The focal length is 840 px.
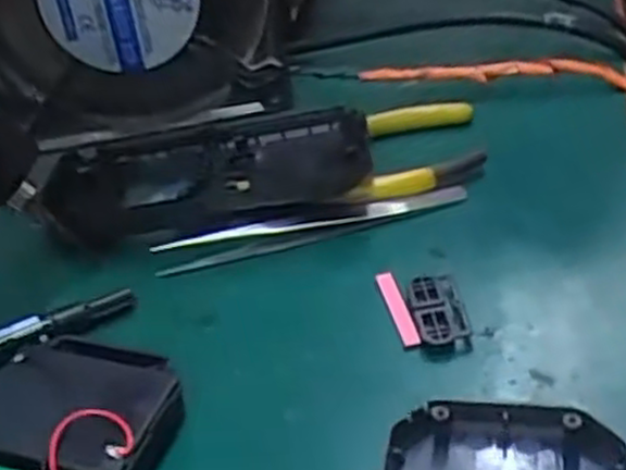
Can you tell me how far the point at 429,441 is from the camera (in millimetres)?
208

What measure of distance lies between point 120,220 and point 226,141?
0.06m

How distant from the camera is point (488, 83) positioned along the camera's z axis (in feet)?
1.11

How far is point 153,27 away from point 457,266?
0.505 ft

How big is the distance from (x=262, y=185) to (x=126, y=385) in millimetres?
97

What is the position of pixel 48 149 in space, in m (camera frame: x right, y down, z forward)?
(-0.110, -0.036, 0.350)

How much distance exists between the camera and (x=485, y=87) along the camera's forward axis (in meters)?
0.34

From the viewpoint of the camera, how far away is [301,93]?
35.5 cm

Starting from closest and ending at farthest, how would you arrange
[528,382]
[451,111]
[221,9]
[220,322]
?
[528,382] → [220,322] → [451,111] → [221,9]

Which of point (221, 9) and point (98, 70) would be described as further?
point (221, 9)

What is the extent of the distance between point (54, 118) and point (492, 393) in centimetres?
21.8

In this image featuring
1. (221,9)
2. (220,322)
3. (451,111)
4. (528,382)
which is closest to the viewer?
(528,382)

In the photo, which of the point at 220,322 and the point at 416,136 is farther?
the point at 416,136

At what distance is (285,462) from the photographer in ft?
0.69

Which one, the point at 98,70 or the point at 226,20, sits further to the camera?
the point at 226,20

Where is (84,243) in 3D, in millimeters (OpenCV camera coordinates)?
(-77, 3, 281)

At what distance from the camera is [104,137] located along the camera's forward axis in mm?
357

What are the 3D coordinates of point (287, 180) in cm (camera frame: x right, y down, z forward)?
(-0.9, -1.9, 29.6)

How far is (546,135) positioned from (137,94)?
0.17 m

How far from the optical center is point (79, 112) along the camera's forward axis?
0.35m

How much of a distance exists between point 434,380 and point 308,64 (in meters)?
0.20

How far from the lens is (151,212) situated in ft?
0.92

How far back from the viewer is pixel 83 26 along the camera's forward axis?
0.32m
